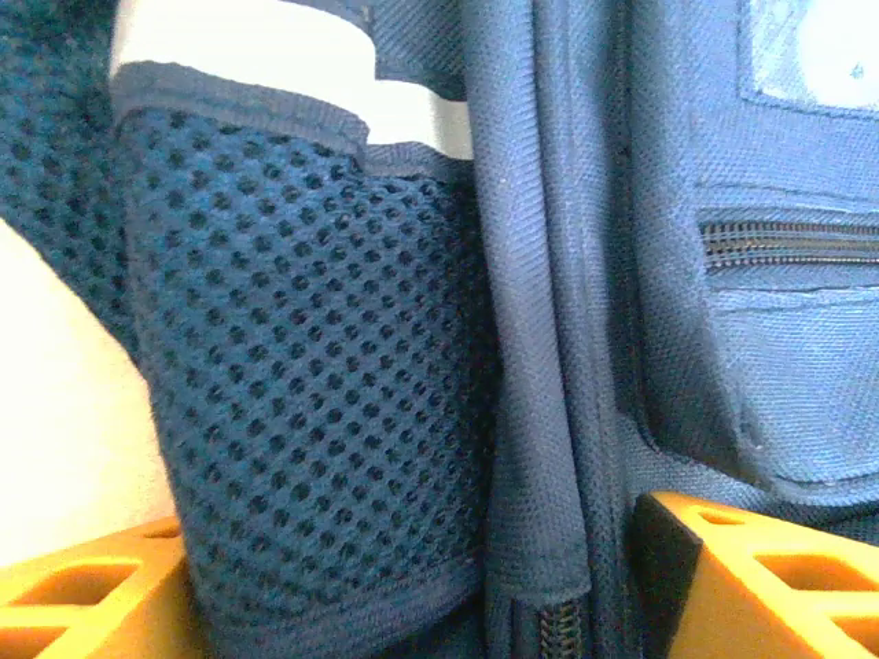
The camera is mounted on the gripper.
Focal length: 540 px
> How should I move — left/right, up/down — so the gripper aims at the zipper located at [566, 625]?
0.019 metres right, 0.004 metres down
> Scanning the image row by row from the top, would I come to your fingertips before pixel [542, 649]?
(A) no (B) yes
B
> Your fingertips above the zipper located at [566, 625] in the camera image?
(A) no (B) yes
B
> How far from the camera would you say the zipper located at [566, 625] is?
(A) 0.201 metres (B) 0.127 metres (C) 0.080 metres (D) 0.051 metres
C
